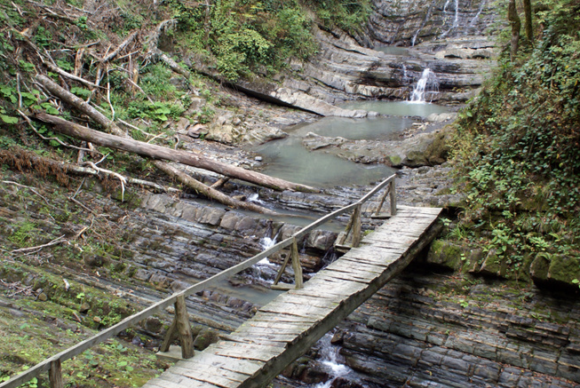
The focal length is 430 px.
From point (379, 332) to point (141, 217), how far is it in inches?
222

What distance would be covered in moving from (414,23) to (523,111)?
20.4 metres

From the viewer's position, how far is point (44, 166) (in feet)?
31.7

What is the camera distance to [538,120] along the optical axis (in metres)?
8.22

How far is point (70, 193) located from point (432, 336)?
8095mm

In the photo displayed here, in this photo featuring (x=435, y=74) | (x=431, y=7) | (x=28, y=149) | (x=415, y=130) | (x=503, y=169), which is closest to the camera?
(x=503, y=169)

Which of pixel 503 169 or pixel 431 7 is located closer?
pixel 503 169

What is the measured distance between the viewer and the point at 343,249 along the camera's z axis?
7.91 meters

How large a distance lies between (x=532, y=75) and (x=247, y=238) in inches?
264

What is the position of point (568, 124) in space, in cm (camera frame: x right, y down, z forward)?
(490, -121, 782)

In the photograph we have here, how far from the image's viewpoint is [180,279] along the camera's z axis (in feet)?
26.9

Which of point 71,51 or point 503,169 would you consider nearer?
point 503,169

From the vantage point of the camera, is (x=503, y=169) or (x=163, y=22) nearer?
(x=503, y=169)

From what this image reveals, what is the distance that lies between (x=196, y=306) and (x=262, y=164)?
21.8 feet

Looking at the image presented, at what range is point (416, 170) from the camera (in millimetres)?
12152

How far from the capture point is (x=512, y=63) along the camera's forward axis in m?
9.88

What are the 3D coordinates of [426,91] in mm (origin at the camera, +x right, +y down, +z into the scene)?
(6119, -4613, 19769)

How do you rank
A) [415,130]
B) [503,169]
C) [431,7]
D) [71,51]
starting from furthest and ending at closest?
1. [431,7]
2. [415,130]
3. [71,51]
4. [503,169]

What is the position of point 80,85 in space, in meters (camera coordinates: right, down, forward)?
(-6.04, -3.11, 12.38)

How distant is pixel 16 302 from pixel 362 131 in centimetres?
1296

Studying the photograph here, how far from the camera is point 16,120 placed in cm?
985

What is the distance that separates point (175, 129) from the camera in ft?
46.7

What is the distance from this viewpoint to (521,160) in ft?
27.5
